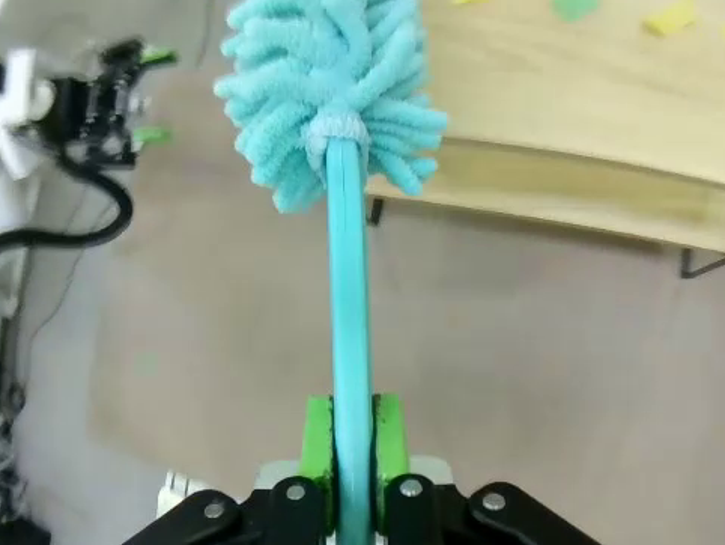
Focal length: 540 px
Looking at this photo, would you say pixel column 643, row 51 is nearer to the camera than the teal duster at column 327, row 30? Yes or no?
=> No
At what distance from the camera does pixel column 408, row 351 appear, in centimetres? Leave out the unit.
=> 65.5
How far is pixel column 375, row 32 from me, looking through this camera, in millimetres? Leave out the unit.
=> 143
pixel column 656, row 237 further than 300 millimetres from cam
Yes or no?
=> Yes
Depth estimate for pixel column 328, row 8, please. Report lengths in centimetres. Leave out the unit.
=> 13.6
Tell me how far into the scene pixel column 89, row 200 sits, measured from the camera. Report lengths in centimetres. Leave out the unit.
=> 185.2
